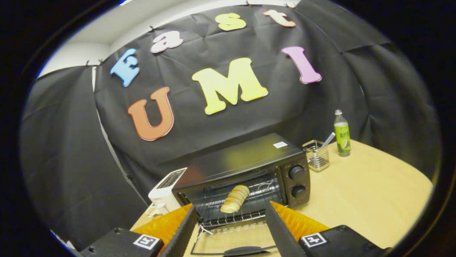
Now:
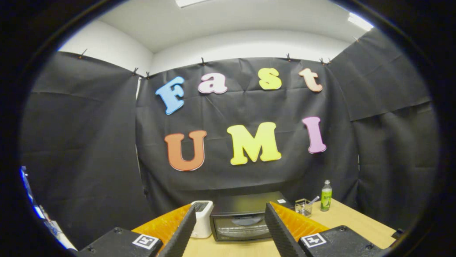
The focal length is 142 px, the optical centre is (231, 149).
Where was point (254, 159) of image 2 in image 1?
[234, 101]
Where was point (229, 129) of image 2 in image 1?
[194, 76]
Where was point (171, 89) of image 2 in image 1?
[124, 62]
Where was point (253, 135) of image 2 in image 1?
[226, 75]
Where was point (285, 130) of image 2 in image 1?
[264, 63]
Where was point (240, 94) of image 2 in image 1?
[199, 41]
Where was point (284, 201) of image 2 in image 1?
[286, 144]
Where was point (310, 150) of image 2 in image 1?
[303, 79]
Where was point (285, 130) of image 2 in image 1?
[263, 63]
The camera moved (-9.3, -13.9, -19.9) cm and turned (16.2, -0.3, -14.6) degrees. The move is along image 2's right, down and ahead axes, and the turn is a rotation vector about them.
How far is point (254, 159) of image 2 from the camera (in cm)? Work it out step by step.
In image 1: (234, 101)
Lens distortion: too large to triangulate
Depth by eye ≈ 94.4 cm
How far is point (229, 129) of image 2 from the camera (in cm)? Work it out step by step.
In image 1: (194, 76)
Lens distortion: too large to triangulate
Depth by eye ≈ 99.0 cm
